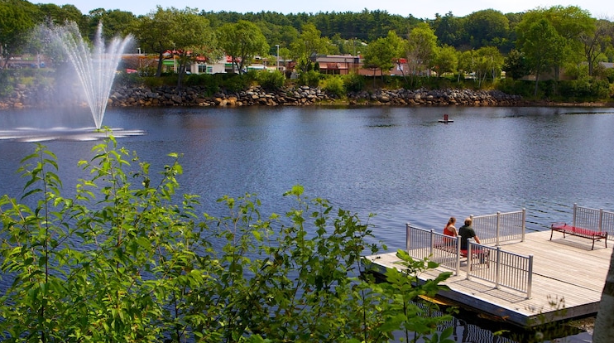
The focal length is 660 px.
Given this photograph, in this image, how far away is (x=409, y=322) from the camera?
380 cm

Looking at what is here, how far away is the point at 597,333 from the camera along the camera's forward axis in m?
2.51

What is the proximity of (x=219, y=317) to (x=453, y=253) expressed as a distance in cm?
1056

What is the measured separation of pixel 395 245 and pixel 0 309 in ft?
56.1

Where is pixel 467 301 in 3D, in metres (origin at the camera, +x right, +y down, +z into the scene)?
(3.56, 2.90, 14.42)

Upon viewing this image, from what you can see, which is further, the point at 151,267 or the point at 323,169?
the point at 323,169

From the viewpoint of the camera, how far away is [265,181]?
112ft

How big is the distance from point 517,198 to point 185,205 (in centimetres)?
2638

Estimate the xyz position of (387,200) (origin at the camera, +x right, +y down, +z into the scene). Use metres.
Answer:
(3.67, 1.33, 29.78)

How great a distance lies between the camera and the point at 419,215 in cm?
2667

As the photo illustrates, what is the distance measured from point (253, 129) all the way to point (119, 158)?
55.9m

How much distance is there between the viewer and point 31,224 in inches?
212

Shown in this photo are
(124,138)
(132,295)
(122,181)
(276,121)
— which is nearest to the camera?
(132,295)

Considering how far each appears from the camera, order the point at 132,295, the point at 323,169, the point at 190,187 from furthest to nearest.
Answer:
the point at 323,169
the point at 190,187
the point at 132,295

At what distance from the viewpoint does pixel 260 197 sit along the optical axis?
30211 millimetres

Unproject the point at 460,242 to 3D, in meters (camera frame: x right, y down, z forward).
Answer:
(3.76, 1.73, 15.94)

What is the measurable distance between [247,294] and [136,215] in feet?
4.25

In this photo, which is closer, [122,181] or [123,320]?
[123,320]

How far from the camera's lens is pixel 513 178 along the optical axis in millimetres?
36998

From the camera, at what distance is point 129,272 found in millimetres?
5903

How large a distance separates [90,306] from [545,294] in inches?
451

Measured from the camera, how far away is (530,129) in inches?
2601
